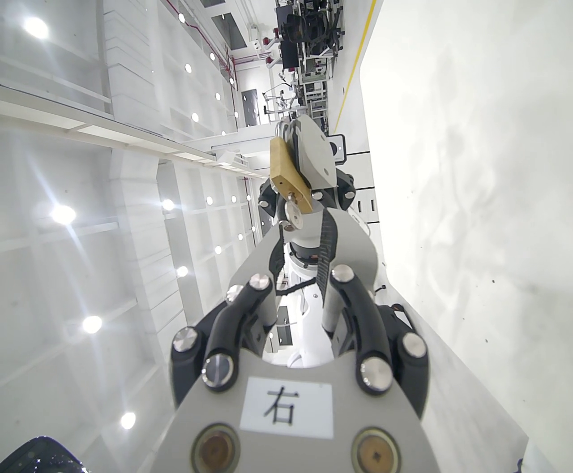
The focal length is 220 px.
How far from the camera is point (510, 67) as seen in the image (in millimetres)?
168

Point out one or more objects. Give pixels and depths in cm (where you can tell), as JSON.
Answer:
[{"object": "padlock", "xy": [287, 171], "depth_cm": 17.8}, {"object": "silver key", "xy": [294, 216]}]

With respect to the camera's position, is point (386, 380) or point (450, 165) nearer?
point (386, 380)

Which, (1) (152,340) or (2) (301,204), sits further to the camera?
(1) (152,340)

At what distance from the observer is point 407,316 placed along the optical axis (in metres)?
1.90

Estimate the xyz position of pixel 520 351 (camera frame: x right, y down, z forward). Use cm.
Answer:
(24.0, 13.4, 20.2)

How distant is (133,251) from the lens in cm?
344.2

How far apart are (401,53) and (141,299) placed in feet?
15.18

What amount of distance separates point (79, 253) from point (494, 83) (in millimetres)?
4210

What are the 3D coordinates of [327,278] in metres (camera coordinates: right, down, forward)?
(0.018, 0.027, 0.107)

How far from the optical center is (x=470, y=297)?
275mm

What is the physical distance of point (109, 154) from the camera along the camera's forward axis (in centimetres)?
329.8

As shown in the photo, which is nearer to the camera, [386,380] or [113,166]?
[386,380]

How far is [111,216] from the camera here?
10.992ft

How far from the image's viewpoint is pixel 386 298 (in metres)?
2.57

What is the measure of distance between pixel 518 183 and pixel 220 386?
10.89 inches

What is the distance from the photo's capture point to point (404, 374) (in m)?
0.07

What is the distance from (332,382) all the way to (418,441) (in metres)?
0.03
